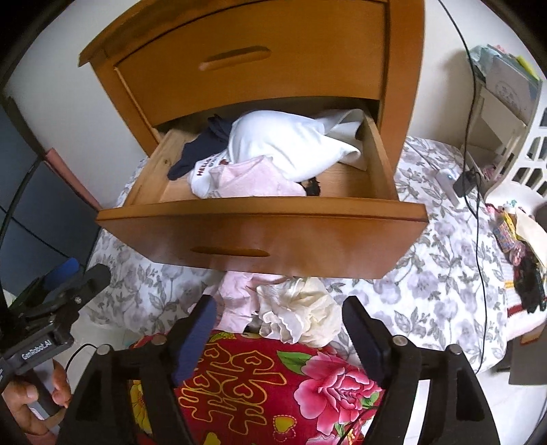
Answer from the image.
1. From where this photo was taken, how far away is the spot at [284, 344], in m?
Approx. 0.259 metres.
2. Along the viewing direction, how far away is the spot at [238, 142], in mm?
Approx. 268 millimetres.
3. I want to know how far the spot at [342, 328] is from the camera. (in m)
Approx. 0.338 metres.
